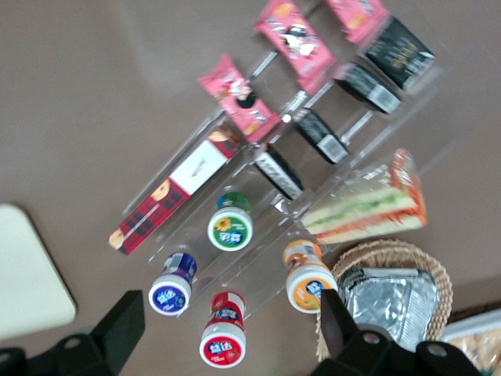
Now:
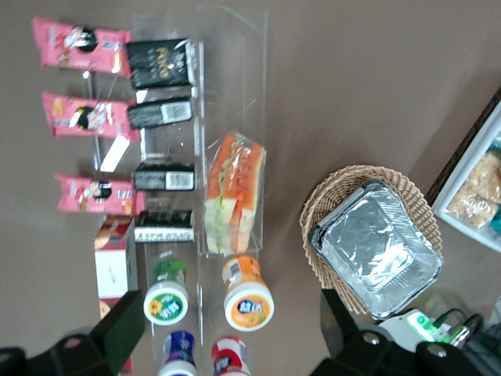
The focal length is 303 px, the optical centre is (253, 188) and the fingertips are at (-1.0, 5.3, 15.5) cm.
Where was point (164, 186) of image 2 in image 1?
[317, 142]
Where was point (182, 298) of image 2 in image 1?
[247, 236]
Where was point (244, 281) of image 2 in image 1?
[323, 267]
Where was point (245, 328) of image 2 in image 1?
[295, 304]
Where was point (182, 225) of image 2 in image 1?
[296, 182]
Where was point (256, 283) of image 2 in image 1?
[331, 274]
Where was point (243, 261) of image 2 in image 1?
[317, 249]
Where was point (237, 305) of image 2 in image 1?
[310, 281]
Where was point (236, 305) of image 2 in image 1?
[308, 280]
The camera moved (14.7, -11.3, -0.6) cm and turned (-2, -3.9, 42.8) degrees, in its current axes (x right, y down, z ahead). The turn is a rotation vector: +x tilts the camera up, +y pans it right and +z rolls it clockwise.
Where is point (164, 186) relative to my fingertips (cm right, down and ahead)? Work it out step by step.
Same point in image 1: (317, 142)
Lens distortion: small
Corrected for the turn = (317, 142) rotated by (2, 3.9, -42.8) degrees = (284, 92)
Disparity in x = 284 - 164 = 120 px
Pixels from centre = 284 - 253 = 31 px
Depth = (focal length · move right - pixels from centre · move ahead) / disparity = (303 · 14.7 - 31 · (-0.6)) / 120 = (4454.1 - (-18.6)) / 120 = 4472.7 / 120 = 37.3 cm
Right of the camera = (x - centre x) · depth / focal length = (164 - 253) · 37.3 / 303 = -11.0 cm
Down from the camera = (y - centre y) · depth / focal length = (186 - 188) · 37.3 / 303 = -0.2 cm
From the fingertips = (right, down, depth) - fingertips = (-11.0, -0.2, 37.3) - (-1.0, 5.3, 15.5) = (-10.0, -5.5, 21.8) cm
Would closing now pinch that exact spot? no
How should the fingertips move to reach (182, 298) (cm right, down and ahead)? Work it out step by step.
Same point in image 1: (247, 236)
Lens distortion: small
Corrected for the turn = (247, 236) rotated by (2, 3.9, -42.8) degrees = (296, 210)
Disparity in x = 296 - 182 = 114 px
Pixels from centre = 296 - 253 = 43 px
Depth = (focal length · move right - pixels from centre · move ahead) / disparity = (303 · 14.7 - 43 · (-0.6)) / 114 = (4454.1 - (-25.8)) / 114 = 4479.9 / 114 = 39.3 cm
Right of the camera ≈ -9.4 cm
Down from the camera ≈ 14.4 cm
From the fingertips = (right, down, depth) - fingertips = (-9.4, 14.4, 39.3) - (-1.0, 5.3, 15.5) = (-8.4, 9.1, 23.8) cm
Would closing now pinch that exact spot? no
